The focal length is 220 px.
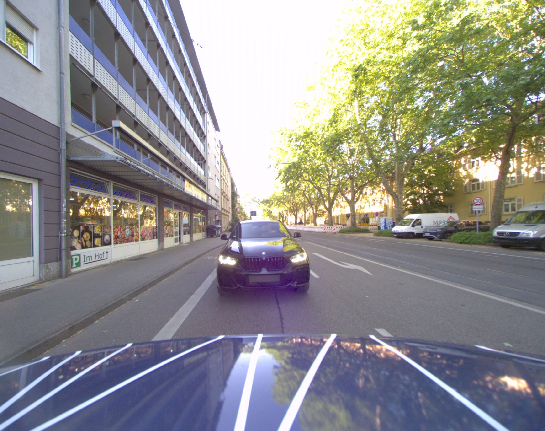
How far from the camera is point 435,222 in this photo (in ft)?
68.7

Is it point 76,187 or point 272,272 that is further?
point 76,187

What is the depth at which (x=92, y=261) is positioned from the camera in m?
6.57

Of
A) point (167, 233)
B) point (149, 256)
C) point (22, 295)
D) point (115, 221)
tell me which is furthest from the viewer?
point (115, 221)

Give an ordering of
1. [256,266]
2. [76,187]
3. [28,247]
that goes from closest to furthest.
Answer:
[256,266]
[28,247]
[76,187]

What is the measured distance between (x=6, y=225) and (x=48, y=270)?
4.38 ft

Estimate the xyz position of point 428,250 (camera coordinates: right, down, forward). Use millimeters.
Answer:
(8465, 1961, 12329)

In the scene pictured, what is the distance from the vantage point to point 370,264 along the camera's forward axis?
873 cm

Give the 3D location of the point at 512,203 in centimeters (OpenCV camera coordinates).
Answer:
(2577, -127, 2506)

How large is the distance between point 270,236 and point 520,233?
45.8 feet

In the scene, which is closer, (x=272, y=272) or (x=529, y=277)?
(x=272, y=272)

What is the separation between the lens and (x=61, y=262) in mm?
5203

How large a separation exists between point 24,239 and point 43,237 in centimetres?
32

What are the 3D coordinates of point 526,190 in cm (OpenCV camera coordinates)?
(2566, -245, 2376)

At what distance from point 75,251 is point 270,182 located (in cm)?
6840

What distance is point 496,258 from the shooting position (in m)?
9.62

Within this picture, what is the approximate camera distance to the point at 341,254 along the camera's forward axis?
1129 centimetres

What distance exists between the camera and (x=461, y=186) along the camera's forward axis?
30629 millimetres

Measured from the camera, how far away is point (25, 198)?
15.1 ft

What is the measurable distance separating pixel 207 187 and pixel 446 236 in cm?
2270

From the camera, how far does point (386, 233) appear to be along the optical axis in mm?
24275

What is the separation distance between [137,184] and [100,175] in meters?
2.75

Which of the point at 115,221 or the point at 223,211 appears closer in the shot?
the point at 115,221
